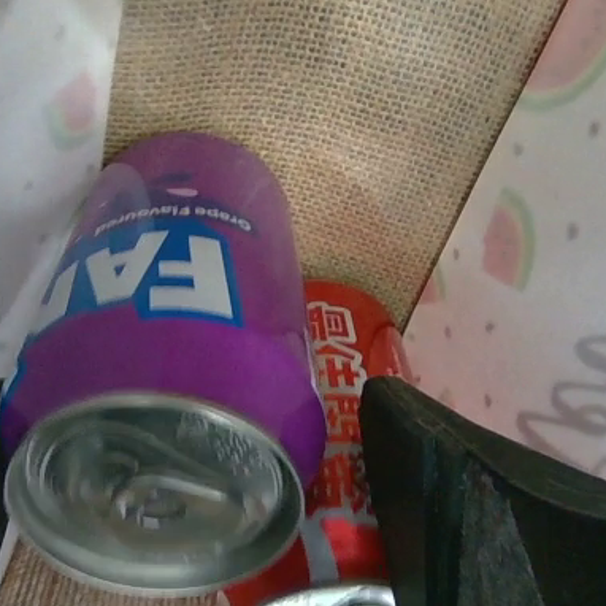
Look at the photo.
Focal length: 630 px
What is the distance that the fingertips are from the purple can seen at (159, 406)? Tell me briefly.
Right now, the purple can seen at (159, 406) is 5.0 centimeters from the gripper tips.

